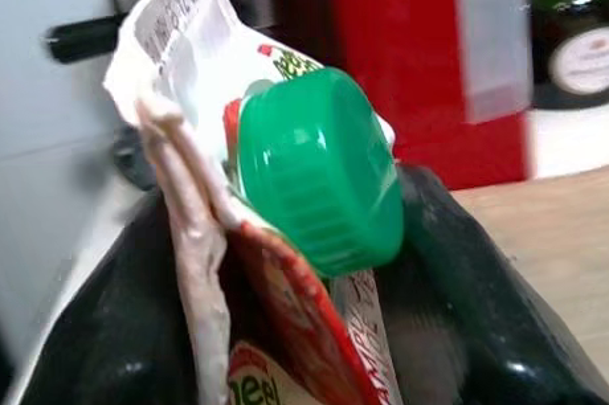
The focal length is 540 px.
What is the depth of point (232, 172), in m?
0.07
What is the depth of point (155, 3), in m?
0.07
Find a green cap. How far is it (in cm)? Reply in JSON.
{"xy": [315, 163], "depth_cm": 6.4}
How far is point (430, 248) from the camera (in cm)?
6.6
